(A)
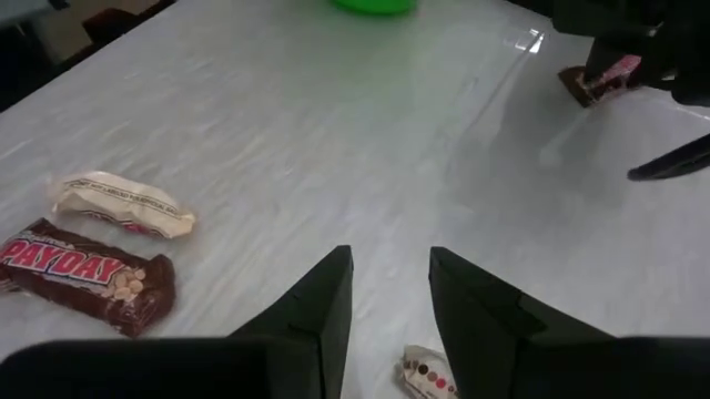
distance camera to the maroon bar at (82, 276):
16.3 cm
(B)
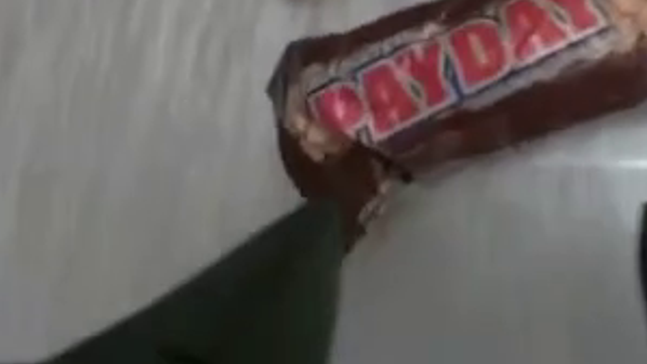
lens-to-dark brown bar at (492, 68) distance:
12.0 cm
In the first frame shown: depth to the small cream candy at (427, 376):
16.9 cm
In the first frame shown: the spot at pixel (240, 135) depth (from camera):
24.6 cm
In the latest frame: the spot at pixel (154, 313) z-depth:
7.3 cm
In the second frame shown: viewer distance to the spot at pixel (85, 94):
17.0 cm
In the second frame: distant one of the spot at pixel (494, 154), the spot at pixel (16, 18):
the spot at pixel (16, 18)
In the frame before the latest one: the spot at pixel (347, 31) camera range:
32.2 cm
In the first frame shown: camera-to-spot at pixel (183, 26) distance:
29.4 cm
